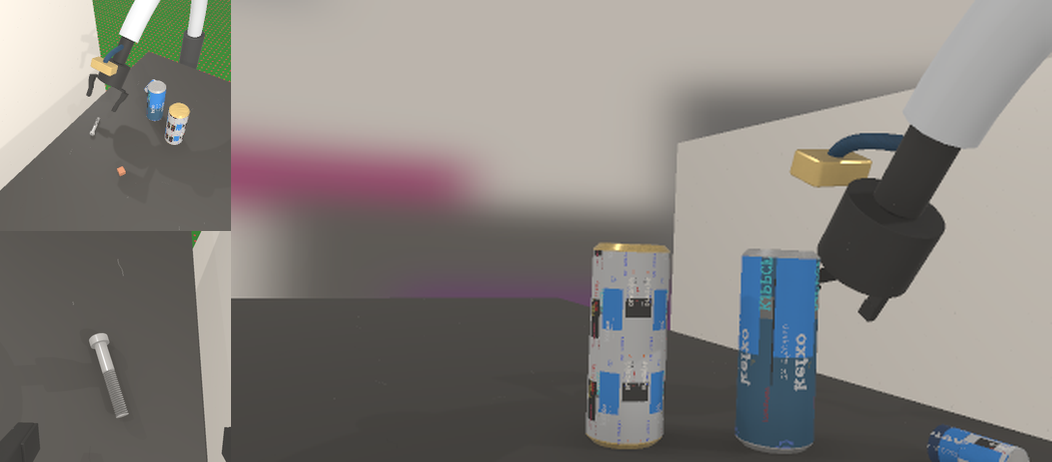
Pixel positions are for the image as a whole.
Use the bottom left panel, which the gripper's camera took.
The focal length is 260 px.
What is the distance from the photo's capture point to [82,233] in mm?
264

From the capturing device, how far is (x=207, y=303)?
97.5cm

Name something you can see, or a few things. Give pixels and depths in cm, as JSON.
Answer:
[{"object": "bolt", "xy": [109, 373], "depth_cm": 19.2}]

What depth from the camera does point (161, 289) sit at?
0.803 ft

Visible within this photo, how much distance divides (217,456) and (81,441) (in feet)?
2.39

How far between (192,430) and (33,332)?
14.9 centimetres

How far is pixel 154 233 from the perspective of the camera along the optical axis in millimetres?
275

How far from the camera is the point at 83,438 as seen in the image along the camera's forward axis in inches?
7.23

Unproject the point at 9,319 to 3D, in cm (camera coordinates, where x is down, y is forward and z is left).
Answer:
(-2.2, 21.6, 8.9)

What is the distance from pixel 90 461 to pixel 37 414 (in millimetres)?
51

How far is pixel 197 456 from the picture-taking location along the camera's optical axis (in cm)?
18.6

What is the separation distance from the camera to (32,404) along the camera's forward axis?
0.622 feet

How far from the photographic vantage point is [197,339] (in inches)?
8.92

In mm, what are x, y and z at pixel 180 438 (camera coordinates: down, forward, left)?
(69, 190, -49)
